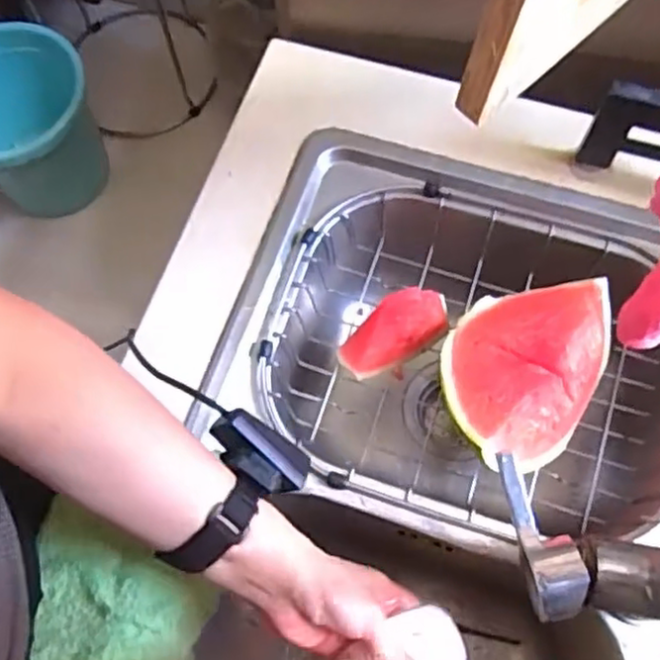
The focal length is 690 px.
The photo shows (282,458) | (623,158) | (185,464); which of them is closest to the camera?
(185,464)

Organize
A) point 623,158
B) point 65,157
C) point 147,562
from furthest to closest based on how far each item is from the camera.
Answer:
1. point 65,157
2. point 623,158
3. point 147,562

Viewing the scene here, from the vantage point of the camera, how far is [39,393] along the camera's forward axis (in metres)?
0.35

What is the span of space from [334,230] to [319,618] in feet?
1.21

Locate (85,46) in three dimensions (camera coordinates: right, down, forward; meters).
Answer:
(-0.681, -0.787, 1.968)

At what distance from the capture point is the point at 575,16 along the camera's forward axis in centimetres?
37.5

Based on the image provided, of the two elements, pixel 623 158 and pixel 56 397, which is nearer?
pixel 56 397

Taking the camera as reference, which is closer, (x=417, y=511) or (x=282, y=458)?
(x=282, y=458)

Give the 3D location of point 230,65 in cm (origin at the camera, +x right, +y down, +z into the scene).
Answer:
(-23.0, -60.4, 162.4)

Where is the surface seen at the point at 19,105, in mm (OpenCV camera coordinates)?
(-634, -457, 1433)

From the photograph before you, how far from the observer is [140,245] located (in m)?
2.55

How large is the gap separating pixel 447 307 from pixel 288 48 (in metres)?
0.30

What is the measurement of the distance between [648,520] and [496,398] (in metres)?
0.15

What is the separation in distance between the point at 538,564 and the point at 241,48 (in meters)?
1.40

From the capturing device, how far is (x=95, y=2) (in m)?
1.88

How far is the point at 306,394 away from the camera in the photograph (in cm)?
63.7

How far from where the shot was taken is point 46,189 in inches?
61.08

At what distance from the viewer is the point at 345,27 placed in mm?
731

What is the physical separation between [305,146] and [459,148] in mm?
146

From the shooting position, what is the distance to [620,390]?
63.5 centimetres

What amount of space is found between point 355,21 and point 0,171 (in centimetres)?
105.1

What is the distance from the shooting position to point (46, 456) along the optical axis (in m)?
0.37

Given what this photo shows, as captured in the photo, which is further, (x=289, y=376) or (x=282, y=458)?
(x=289, y=376)
